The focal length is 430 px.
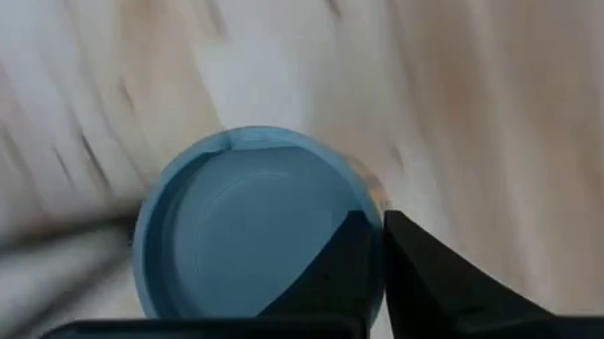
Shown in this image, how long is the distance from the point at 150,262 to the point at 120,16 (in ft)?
0.513

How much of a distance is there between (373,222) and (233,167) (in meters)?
0.040

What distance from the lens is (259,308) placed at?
0.388 ft

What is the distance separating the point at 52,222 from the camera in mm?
272

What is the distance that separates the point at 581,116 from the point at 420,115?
72mm

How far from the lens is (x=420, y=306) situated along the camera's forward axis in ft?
0.233

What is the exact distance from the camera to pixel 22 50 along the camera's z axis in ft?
0.796

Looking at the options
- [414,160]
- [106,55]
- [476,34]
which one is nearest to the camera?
[476,34]

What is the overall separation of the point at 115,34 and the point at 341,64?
11.8 cm

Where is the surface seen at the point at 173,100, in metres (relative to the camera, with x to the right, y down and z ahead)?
(-0.067, -0.036, 0.230)

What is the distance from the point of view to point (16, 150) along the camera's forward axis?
0.263 meters

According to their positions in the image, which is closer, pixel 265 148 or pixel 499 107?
pixel 265 148

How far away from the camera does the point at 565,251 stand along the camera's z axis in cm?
20.3

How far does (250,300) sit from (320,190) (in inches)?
1.42

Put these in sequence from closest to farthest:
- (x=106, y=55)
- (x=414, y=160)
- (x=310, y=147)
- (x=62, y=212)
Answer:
(x=310, y=147), (x=414, y=160), (x=106, y=55), (x=62, y=212)

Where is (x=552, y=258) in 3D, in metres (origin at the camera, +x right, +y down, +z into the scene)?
(0.124, 0.044, 0.206)

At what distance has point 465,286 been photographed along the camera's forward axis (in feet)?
0.216

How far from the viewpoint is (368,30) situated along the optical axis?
0.645 feet

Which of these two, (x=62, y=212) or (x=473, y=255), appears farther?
(x=62, y=212)

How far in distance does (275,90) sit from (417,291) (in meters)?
0.159

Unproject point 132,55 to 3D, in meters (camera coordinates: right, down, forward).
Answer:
(-0.087, -0.059, 0.228)

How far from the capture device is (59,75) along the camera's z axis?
0.242 meters

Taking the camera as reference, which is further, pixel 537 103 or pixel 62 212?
pixel 62 212
